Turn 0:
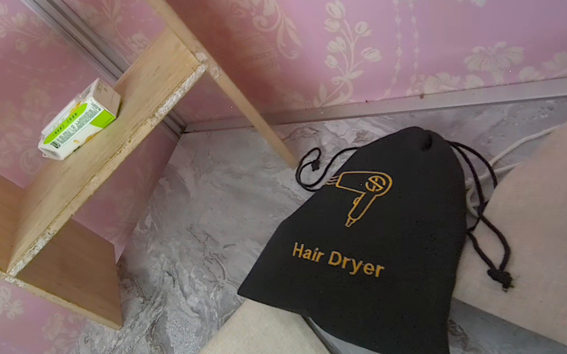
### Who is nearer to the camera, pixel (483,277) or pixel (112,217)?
pixel (483,277)

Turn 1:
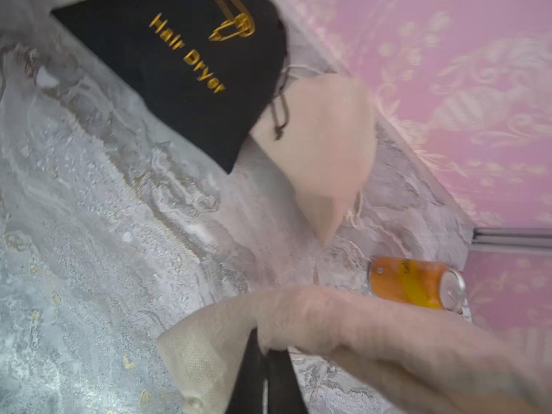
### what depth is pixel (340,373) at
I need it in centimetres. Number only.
38.6

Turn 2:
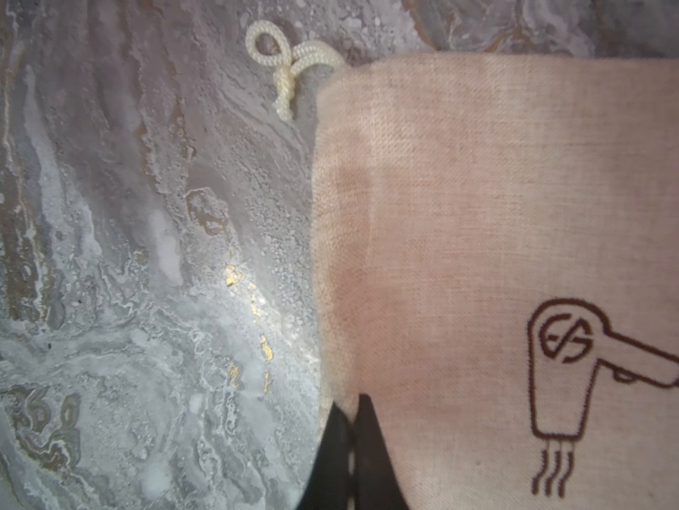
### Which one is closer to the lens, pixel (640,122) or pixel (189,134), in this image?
pixel (640,122)

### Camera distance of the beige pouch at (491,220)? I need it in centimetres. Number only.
10.4

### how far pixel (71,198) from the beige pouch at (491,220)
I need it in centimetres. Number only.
18.7

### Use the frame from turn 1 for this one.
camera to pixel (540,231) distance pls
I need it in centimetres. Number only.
52.7

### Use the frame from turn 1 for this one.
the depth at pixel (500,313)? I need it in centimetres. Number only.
52.6

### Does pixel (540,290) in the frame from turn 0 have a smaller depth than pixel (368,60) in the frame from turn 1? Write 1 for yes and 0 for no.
1

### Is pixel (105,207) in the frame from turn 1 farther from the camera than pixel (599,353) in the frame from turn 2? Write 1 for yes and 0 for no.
1

